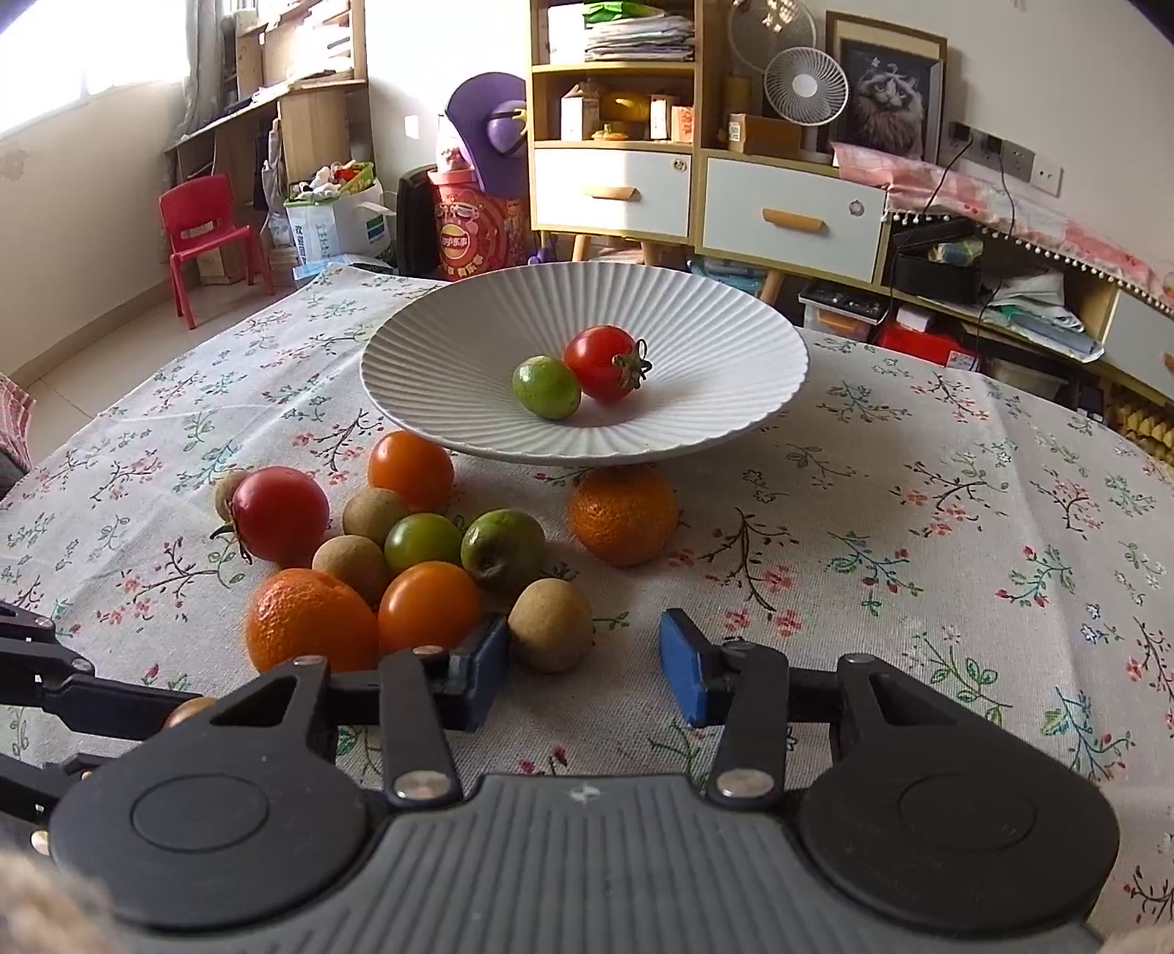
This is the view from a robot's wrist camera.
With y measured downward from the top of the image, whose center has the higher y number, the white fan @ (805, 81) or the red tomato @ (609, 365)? the red tomato
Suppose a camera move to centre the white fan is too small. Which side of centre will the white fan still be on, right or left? right
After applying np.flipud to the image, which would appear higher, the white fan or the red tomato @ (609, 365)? the red tomato
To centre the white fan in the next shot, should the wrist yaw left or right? right
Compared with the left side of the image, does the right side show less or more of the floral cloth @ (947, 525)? more
